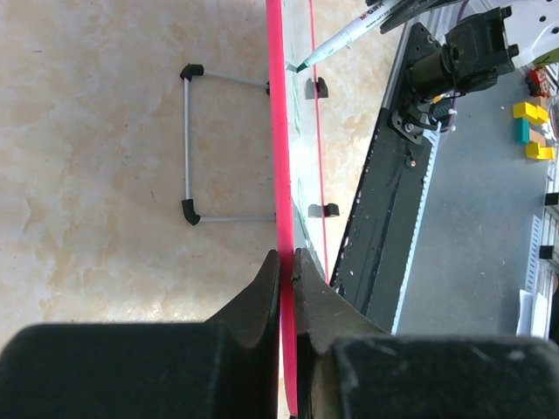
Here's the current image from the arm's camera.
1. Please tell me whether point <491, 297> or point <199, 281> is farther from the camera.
Point <491, 297>.
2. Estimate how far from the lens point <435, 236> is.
About 0.575 m.
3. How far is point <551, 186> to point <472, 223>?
About 0.361 m.
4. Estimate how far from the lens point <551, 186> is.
About 0.838 m.
